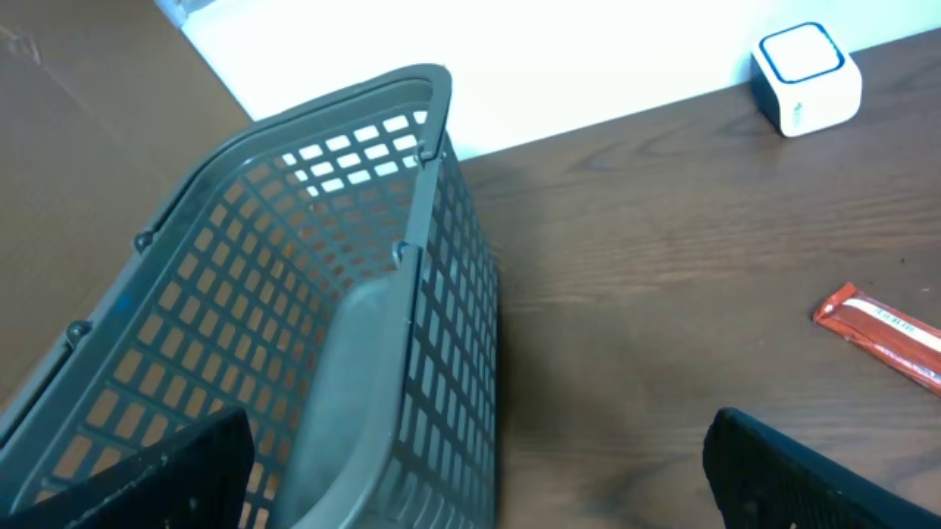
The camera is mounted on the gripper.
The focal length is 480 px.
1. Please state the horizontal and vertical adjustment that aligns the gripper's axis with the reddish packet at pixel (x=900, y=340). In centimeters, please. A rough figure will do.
right by 34 cm, then down by 15 cm
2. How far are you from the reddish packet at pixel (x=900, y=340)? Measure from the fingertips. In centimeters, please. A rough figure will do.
45 cm
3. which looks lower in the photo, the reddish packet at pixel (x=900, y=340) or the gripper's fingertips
the gripper's fingertips
